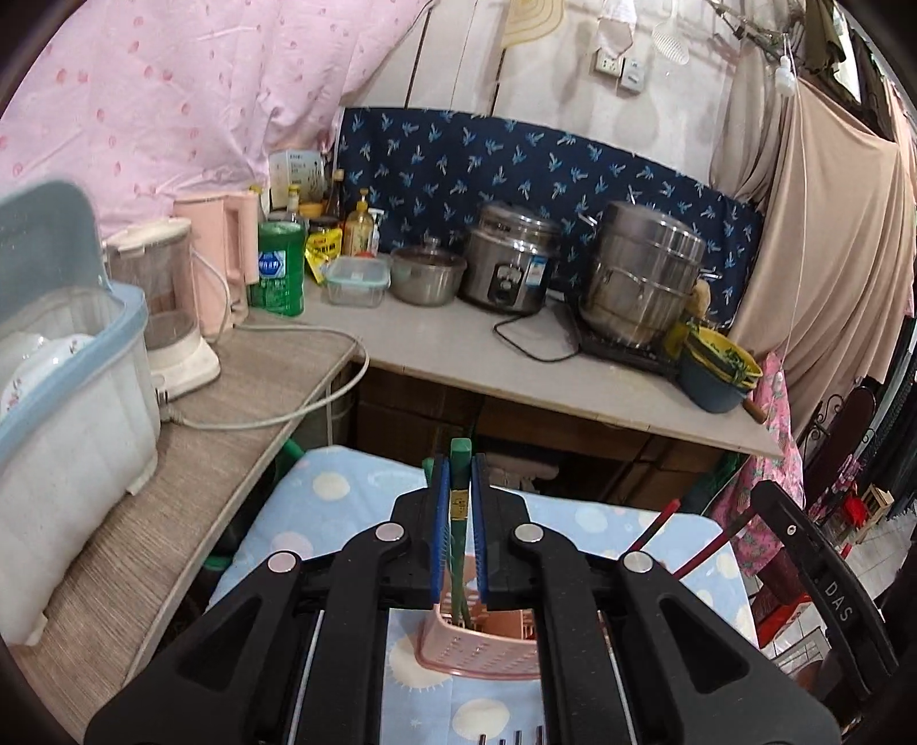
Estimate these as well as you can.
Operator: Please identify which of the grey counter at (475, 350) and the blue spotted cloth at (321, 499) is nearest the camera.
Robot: the blue spotted cloth
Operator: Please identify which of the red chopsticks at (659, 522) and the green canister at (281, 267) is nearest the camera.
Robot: the red chopsticks
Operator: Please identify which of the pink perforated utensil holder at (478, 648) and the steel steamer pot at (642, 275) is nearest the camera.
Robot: the pink perforated utensil holder
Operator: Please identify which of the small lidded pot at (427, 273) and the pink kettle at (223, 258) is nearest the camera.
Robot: the pink kettle
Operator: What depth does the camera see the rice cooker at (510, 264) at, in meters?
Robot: ~0.798 meters
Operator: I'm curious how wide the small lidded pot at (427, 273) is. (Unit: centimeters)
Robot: ~17.3 centimeters
